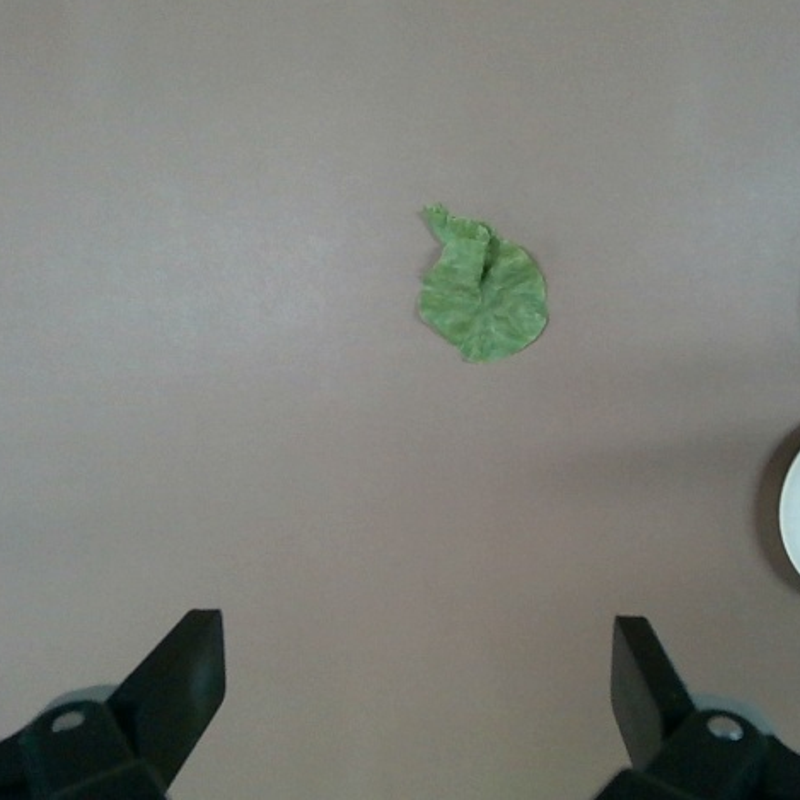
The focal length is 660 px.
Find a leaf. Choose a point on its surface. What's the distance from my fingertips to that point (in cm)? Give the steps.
Where the fingertips would meet: at (419, 647), depth ≈ 16.4 cm
Leaf: at (483, 292), depth ≈ 58.8 cm
Ahead = object depth - fingertip depth = 58.8 - 16.4 = 42.4 cm
Right of the fingertips ≈ 3.1 cm
Down from the fingertips ≈ -15.6 cm
Total distance = sqrt(ahead^2 + right^2 + down^2) = sqrt(42.4^2 + 3.1^2 + (-15.6)^2) = 45.3 cm
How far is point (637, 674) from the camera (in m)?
0.13
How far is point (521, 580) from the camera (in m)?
0.63
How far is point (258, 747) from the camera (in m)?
0.65
